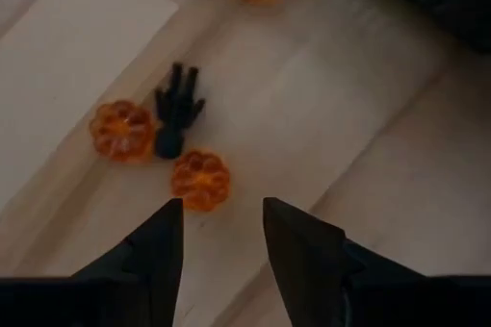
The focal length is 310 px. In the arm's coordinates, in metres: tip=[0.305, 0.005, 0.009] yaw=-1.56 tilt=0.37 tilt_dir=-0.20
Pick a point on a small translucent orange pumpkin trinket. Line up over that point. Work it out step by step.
Small translucent orange pumpkin trinket: at (201, 174)
Going straight down, the gripper lands at: (223, 205)
Offset right in the image ≈ -0.009 m
Offset up in the image ≈ 0.012 m
Image right, in the arm's axes = (cos(yaw), sin(yaw)) = (cos(-1.56), sin(-1.56)) = (0.011, -1.000)
Image up, in the arm's axes = (-sin(yaw), cos(yaw)) = (1.000, 0.011)
Move = offset right * image right + offset up * image up = -0.009 * (0.011, -1.000) + 0.012 * (1.000, 0.011) = (0.012, 0.009) m
Goal = tip + move = (0.305, 0.005) + (0.012, 0.009) = (0.317, 0.014) m
Length of the move = sqrt(0.012^2 + 0.009^2) = 0.015 m
Lined up already (within 0.02 m)? 0.015 < 0.02, so yes
